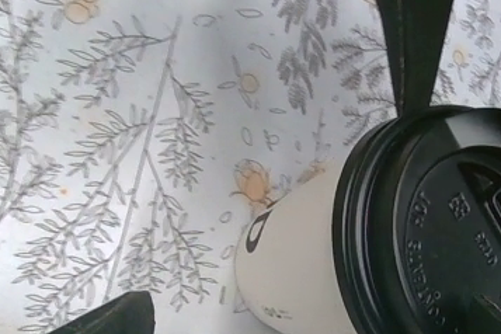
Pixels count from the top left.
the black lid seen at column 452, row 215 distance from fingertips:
1.8 in
